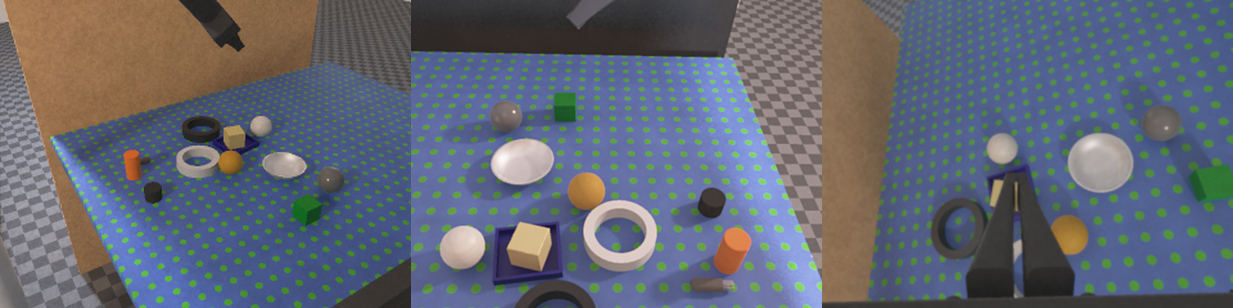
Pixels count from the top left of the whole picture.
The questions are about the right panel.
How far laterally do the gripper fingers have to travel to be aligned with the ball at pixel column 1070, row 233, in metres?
Something like 0.080 metres to the right.
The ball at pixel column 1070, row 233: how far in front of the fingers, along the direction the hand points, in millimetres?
162 millimetres or so.
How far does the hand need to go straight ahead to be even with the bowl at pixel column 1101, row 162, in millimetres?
That'd be 265 millimetres.
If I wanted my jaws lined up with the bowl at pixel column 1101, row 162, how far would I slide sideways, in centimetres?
14.9 centimetres to the right to line up with the bowl at pixel column 1101, row 162.
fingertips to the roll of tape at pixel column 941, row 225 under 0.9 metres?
yep
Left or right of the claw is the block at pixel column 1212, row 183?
Hmm, right.
